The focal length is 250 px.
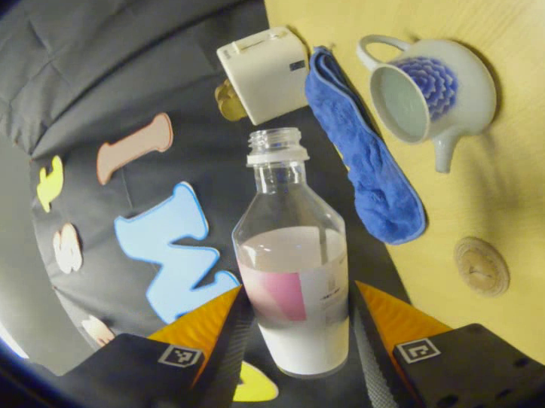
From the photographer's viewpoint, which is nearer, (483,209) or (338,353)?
(338,353)

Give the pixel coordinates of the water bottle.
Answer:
(293, 260)

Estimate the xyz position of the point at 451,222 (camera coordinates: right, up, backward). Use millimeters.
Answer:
(246, -36, -269)

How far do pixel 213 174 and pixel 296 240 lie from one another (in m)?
0.585

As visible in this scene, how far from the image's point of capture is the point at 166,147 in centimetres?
69.0

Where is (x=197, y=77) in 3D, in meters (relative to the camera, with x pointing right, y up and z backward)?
(-0.273, 0.497, -0.710)

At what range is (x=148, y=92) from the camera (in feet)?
2.410

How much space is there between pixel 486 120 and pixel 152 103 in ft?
3.056

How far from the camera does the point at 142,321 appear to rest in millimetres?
615

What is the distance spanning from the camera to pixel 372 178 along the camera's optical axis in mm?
424

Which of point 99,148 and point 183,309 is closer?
point 183,309

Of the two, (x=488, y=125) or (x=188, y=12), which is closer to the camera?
(x=488, y=125)

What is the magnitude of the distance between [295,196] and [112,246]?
2.583 feet

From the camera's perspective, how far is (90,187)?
71.4 cm

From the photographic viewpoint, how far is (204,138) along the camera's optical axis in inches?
26.68

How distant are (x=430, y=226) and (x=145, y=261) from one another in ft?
2.365

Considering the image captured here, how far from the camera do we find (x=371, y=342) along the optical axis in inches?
3.08

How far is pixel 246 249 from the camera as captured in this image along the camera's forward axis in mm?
115
